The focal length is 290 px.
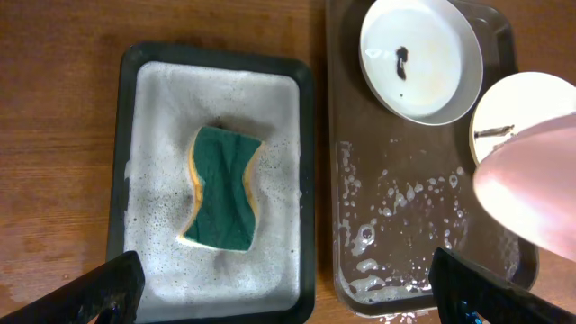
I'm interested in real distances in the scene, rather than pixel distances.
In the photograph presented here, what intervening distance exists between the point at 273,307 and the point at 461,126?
0.340 metres

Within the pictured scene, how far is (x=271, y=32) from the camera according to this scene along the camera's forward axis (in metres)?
0.349

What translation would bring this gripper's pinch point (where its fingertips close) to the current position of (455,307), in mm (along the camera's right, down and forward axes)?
(49, 8, -13)

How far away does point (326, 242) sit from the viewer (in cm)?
33.5

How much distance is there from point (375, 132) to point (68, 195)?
33.9 cm

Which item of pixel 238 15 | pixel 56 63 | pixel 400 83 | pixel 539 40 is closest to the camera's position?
pixel 56 63

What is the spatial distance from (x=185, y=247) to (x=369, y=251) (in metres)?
0.207

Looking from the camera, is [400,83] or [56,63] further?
[400,83]

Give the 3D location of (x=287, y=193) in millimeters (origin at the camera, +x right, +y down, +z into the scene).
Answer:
(-2, 35, 324)

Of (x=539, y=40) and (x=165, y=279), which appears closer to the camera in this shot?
(x=165, y=279)

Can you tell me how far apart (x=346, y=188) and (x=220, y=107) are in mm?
172

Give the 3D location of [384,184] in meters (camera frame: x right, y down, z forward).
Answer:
(0.118, 0.027, 0.362)

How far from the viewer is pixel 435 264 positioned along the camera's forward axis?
0.094 metres

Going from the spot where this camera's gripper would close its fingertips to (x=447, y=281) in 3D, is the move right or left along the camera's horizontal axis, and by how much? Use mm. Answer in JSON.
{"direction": "right", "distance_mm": 48}

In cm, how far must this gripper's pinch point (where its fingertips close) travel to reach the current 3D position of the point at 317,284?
25.6

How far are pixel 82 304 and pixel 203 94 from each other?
0.271 m

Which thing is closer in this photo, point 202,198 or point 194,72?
point 202,198

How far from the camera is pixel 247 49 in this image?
0.339 m

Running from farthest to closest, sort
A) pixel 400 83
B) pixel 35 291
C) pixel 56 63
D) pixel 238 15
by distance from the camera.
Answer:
1. pixel 400 83
2. pixel 238 15
3. pixel 56 63
4. pixel 35 291

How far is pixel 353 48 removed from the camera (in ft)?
1.225

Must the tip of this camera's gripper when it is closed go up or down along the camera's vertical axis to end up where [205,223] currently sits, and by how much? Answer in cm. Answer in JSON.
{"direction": "down", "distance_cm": 2.3}

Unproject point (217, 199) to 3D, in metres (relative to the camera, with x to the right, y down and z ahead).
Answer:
(-0.068, 0.035, 0.278)

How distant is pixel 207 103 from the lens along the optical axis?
31.4cm

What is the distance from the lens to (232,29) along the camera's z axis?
0.337 metres

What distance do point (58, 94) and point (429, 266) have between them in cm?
45.6

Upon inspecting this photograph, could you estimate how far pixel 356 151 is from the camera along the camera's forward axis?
35.7 centimetres

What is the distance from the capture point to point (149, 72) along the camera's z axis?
0.301 metres
